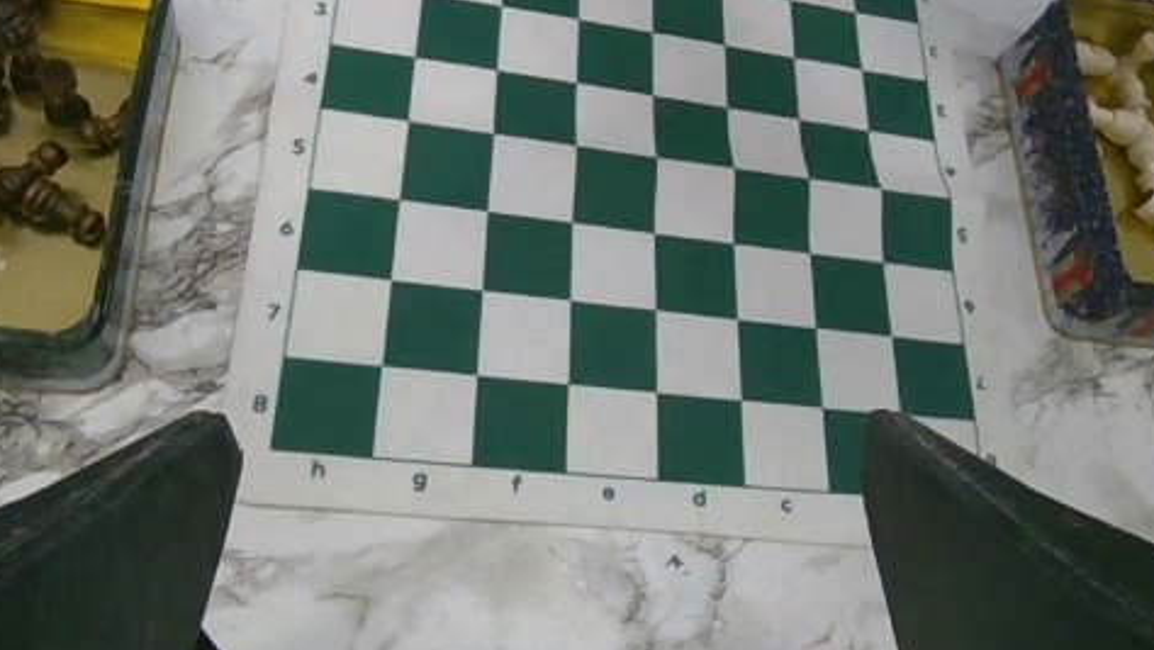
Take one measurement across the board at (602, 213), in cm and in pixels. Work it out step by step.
True size ~ 32.0 cm
Endpoints: (267, 161), (964, 269)
Size in pixels = sqrt((964 - 267)**2 + (269 - 161)**2) = 705 px
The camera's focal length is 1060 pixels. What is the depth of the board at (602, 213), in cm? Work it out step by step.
Distance = focal length * true size / size in pixels = 1060 * 32.0 / 705 = 48.1 cm
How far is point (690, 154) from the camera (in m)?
0.487
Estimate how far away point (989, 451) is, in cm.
46.4
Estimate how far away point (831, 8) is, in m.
0.549
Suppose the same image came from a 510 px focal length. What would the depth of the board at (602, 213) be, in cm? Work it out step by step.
Distance = focal length * true size / size in pixels = 510 * 32.0 / 705 = 23.1 cm
